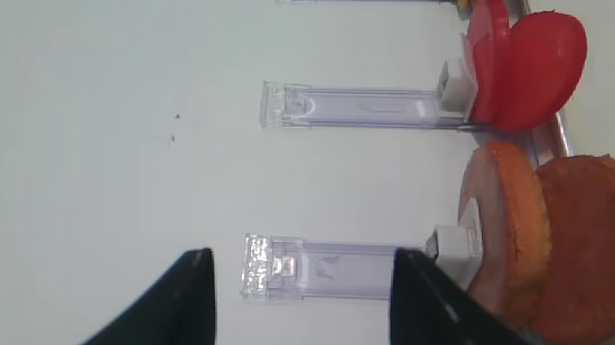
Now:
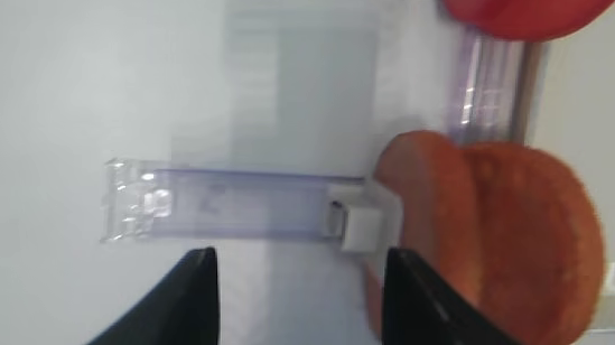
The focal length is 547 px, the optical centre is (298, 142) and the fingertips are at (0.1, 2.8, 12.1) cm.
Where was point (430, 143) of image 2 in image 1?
[495, 147]
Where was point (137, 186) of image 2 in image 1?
[268, 252]
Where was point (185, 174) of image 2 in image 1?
[306, 244]
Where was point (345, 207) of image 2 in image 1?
[435, 231]
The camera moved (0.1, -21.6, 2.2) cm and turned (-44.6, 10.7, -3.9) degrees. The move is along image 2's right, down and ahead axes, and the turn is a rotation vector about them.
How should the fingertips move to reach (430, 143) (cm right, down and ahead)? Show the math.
In image 1: (495, 147)
Lens distortion: small
Corrected for the turn = (495, 147) rotated by (44.6, -10.7, 3.9) degrees = (447, -354)
Shift in y = -354 - 143 = -497 px
Pixels from centre = -354 - 142 = -496 px
Depth = (focal length * move down - pixels from centre * move ahead) / shift = (547 * (-21.6) - (-496) * 2.2) / (-497) = (-11815.2 - (-1091.2)) / (-497) = -10724 / (-497) = 21.6 cm
Right of the camera = (x - centre x) * depth / focal length = (430 - 298) * 21.6 / 547 = 5.2 cm
Down from the camera = (y - centre y) * depth / focal length = (143 - 142) * 21.6 / 547 = 0.0 cm
Offset = (right, down, depth) - fingertips = (5.2, 0.0, 21.6) - (0.1, 2.8, 12.1) = (5.1, -2.8, 9.5) cm
Between the fingers? no
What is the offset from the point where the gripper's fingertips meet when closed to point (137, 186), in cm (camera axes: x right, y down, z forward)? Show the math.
In image 1: (268, 252)
Lens distortion: small
Corrected for the turn = (268, 252) rotated by (44.6, -10.7, 3.9) degrees = (151, -229)
Shift in y = -229 - 186 = -415 px
Pixels from centre = -229 - 142 = -371 px
Depth = (focal length * move down - pixels from centre * move ahead) / shift = (547 * (-21.6) - (-371) * 2.2) / (-415) = (-11815.2 - (-816.2)) / (-415) = -10999 / (-415) = 26.5 cm
Right of the camera = (x - centre x) * depth / focal length = (137 - 298) * 26.5 / 547 = -7.8 cm
Down from the camera = (y - centre y) * depth / focal length = (186 - 142) * 26.5 / 547 = 2.1 cm
Offset = (right, down, depth) - fingertips = (-7.8, 2.1, 26.5) - (0.1, 2.8, 12.1) = (-7.9, -0.7, 14.4) cm
Between the fingers? no
